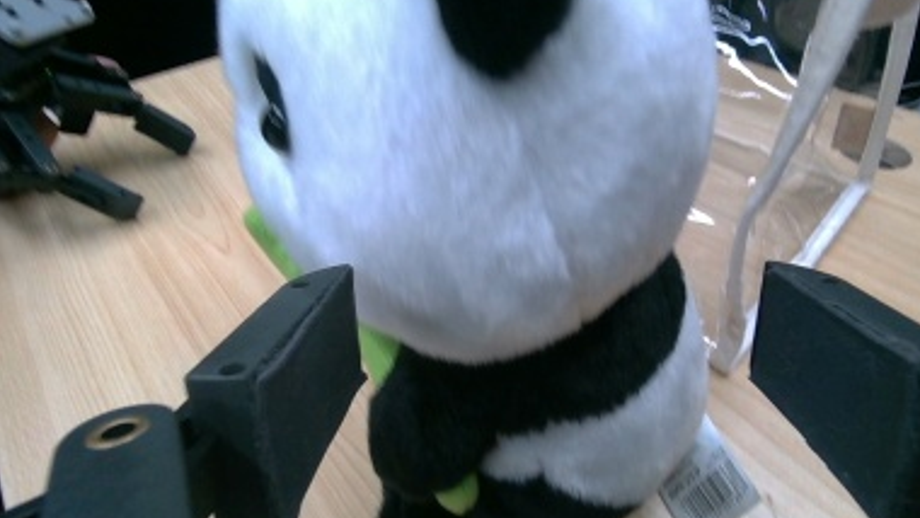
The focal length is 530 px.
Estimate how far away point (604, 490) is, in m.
0.15
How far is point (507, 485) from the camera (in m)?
0.15
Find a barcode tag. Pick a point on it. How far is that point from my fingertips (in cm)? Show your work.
Where the fingertips would meet: at (551, 294), depth ≈ 11.2 cm
Barcode tag: at (708, 490), depth ≈ 20.3 cm
Forward = object depth − fingertip depth = 20.3 − 11.2 = 9.1 cm
Right of the fingertips ≈ 6.8 cm
Down from the fingertips ≈ 8.3 cm
Total distance = √(forward² + right² + down²) = √(9.1² + 6.8² + 8.3²) = 14.1 cm
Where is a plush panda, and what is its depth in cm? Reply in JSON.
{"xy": [473, 100], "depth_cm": 10.0}
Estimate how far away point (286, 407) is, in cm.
6.9
